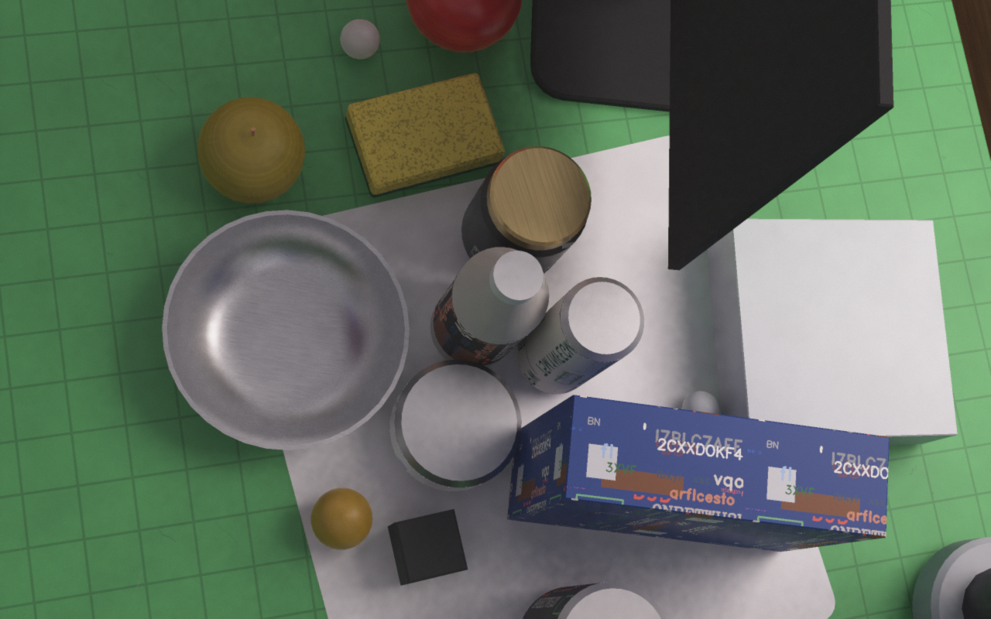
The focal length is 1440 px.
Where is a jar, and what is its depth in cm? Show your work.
Pixel: (529, 206)
Endpoints: (474, 195), (587, 219)
Size in pixels = sqrt((587 - 474)^2 + (219 - 195)^2) = 116 px
True size ≈ 7.5 cm
Distance from the camera = focal length * true size / size in pixels = 1440 * 7.5 / 116 = 93.1 cm
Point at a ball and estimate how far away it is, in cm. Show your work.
Pixel: (360, 39)
Endpoints: (360, 19), (360, 59)
Size in pixels = 59 - 19 = 40 px
True size ≈ 2.7 cm
Distance from the camera = focal length * true size / size in pixels = 1440 * 2.7 / 40 = 97.2 cm
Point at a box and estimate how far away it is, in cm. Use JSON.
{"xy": [698, 477], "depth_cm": 83.3}
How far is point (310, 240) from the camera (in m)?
0.96
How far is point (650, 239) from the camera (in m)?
1.03
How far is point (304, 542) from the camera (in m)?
0.94
